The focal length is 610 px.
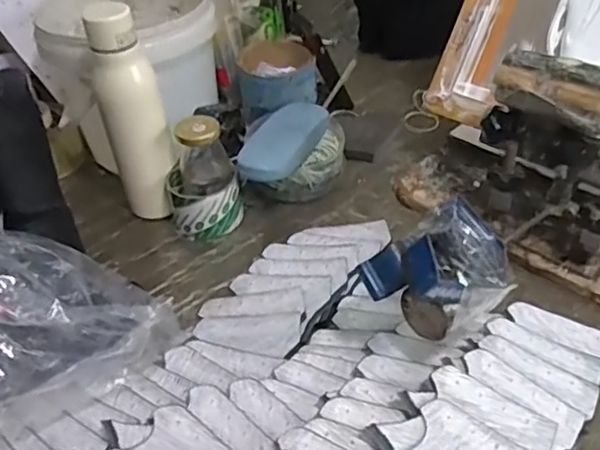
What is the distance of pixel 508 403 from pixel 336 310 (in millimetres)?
184

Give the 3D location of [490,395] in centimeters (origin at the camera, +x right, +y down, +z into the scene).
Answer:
(15.4, 13.8, 48.9)

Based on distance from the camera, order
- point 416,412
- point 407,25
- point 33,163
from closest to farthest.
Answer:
point 416,412 → point 33,163 → point 407,25

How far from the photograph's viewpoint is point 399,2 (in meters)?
0.981

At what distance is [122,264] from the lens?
695mm

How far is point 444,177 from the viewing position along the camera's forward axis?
73.6 centimetres

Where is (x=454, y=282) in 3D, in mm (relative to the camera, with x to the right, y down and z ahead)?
(115, 43, 451)

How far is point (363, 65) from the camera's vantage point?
1010 millimetres

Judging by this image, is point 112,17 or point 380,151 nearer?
point 112,17

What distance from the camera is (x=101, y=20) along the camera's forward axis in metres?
0.601

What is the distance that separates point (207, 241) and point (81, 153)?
26.0cm

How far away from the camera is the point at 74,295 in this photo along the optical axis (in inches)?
22.27

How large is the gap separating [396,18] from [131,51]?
1.682ft

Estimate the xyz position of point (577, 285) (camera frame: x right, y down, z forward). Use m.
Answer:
(0.278, 0.060, 0.602)

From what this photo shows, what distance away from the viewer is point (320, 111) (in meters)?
0.753

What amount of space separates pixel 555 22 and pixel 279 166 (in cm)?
34.7

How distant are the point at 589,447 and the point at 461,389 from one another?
0.111 meters

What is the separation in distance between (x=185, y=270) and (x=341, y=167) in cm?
23.0

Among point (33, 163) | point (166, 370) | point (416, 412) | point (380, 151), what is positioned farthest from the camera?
point (380, 151)

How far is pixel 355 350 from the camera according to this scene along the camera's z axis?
0.560 meters

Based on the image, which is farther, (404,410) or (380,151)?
(380,151)

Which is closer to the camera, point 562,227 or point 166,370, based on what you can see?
point 166,370

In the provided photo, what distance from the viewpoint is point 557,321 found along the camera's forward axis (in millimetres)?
567
